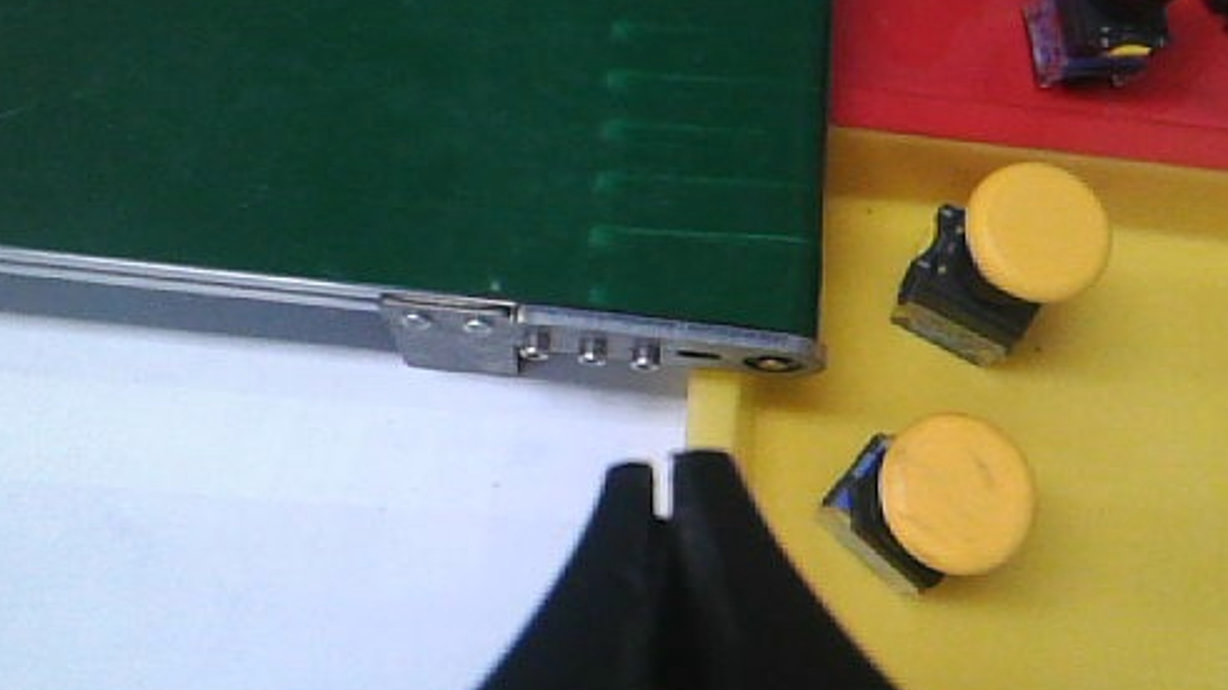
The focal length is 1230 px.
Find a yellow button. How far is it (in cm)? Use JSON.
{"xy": [1036, 223], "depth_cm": 31.9}
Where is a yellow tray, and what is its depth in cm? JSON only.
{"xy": [1214, 653], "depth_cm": 36.0}
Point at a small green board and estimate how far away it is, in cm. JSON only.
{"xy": [276, 33], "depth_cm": 32.4}
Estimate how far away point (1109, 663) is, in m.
0.356
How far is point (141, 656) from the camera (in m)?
0.337
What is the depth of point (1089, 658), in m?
0.356
